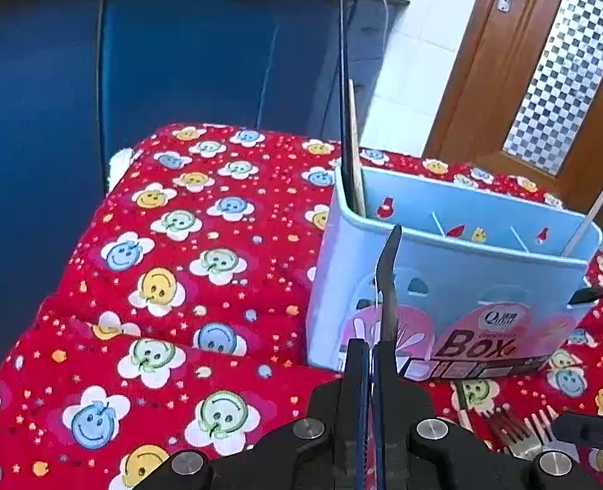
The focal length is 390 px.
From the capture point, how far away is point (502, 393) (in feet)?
0.75

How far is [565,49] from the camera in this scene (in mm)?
1068

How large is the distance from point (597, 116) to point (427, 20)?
76.8cm

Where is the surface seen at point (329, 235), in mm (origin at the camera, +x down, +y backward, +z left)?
(-5, -213, -15)

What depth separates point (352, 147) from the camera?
0.672 ft

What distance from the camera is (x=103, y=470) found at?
15.9 centimetres

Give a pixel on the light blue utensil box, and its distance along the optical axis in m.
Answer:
[447,297], 0.191 m

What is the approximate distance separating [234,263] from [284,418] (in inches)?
5.08

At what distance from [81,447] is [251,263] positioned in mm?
181

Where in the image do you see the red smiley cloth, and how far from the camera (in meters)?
(130, 323), 0.247 meters

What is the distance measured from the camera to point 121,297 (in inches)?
9.98

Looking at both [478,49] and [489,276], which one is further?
[478,49]

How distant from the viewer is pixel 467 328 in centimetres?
20.2

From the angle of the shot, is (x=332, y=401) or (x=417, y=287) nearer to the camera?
(x=332, y=401)

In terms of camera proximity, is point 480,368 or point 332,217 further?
point 480,368

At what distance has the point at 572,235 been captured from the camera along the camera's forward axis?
9.44 inches

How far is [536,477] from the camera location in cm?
5.5

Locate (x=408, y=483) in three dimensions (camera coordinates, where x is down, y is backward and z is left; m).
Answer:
(0.047, -0.064, -0.019)

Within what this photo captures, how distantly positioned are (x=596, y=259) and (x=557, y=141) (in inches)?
45.25
